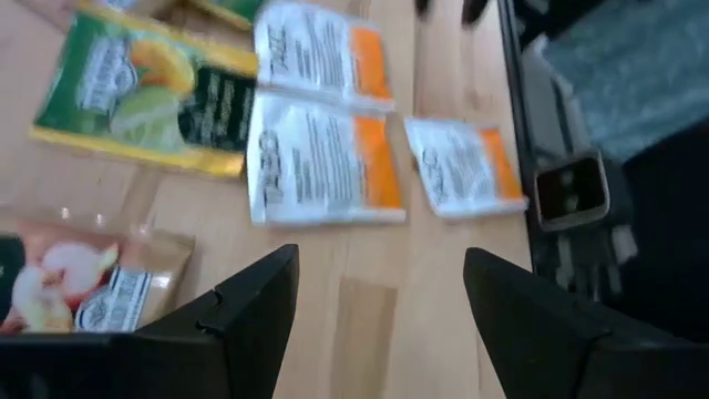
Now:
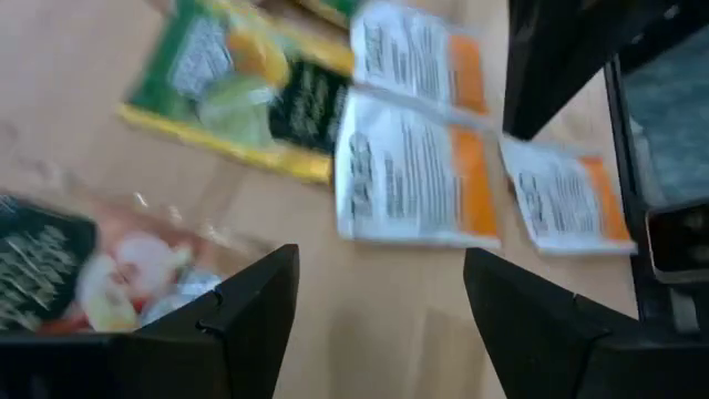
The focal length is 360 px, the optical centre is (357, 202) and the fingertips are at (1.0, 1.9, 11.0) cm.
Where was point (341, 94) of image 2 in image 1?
[248, 96]
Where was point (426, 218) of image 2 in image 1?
[333, 199]
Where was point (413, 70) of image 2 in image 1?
[317, 65]
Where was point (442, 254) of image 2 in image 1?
[350, 228]
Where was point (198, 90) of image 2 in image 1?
[106, 105]
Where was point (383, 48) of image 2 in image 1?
[287, 47]
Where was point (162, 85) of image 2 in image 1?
[70, 105]
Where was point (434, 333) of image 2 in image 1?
[348, 297]
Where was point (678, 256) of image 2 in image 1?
[556, 207]
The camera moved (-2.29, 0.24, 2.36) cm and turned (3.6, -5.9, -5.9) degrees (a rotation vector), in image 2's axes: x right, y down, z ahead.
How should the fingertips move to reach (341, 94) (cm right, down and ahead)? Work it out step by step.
In image 1: (248, 96)
Lens distortion: small
Without the rotation = (248, 96) rotated by (-3.6, 5.9, 5.9) degrees = (299, 114)
Parallax in x = 299 - 341 = -42 px
Pixels from centre = 299 - 357 = -58 px
Depth = (focal length × move right - pixels from centre × move ahead) / parallax = (360 × (-2.29) - (-58) × 2.36) / (-42) = (-824.4 - (-136.88)) / (-42) = -687.52 / (-42) = 16.4 cm
Right of the camera = (x - centre x) × depth / focal length = (341 - 357) × 16.4 / 360 = -0.7 cm
Down from the camera = (y - centre y) × depth / focal length = (94 - 202) × 16.4 / 360 = -4.9 cm
Offset = (right, down, depth) - fingertips = (-0.7, -4.9, 16.4) - (1.0, 1.9, 11.0) = (-1.7, -6.8, 5.4) cm
Would closing now pinch that exact spot? no
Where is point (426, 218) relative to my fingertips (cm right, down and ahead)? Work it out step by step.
In image 1: (333, 199)
Lens distortion: small
Without the rotation = (333, 199) rotated by (-3.6, 5.9, 5.9) degrees = (369, 221)
Parallax in x = 369 - 426 = -57 px
Pixels from centre = 369 - 357 = 12 px
Depth = (focal length × move right - pixels from centre × move ahead) / parallax = (360 × (-2.29) - 12 × 2.36) / (-57) = (-824.4 - 28.32) / (-57) = -852.72 / (-57) = 15.0 cm
Right of the camera = (x - centre x) × depth / focal length = (426 - 357) × 15.0 / 360 = 2.9 cm
Down from the camera = (y - centre y) × depth / focal length = (218 - 202) × 15.0 / 360 = 0.7 cm
Offset = (right, down, depth) - fingertips = (2.9, 0.7, 15.0) - (1.0, 1.9, 11.0) = (1.9, -1.2, 4.0) cm
Would closing now pinch that exact spot? no
